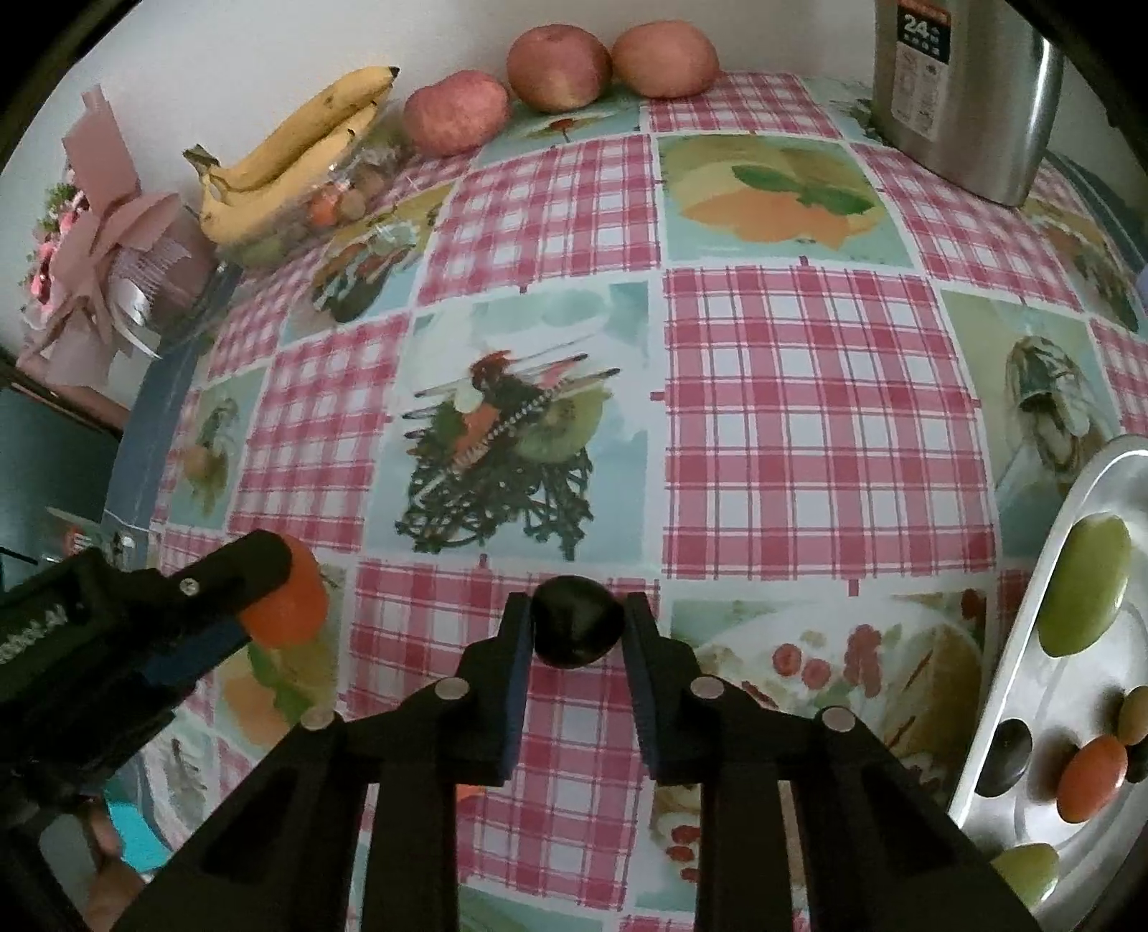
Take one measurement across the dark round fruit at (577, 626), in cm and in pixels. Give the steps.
Actual size ≈ 2.6 cm
Opposite edges: (577, 576), (577, 667)
Size in pixels = 667 − 576 = 91 px
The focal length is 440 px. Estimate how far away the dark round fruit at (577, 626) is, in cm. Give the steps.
Depth = focal length × actual size / size in pixels = 440 × 2.6 / 91 = 12.6 cm
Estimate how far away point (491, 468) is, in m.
0.162
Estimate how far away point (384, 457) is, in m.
0.180
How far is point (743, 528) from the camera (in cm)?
13.0
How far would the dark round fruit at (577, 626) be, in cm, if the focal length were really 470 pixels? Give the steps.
Depth = focal length × actual size / size in pixels = 470 × 2.6 / 91 = 13.4 cm
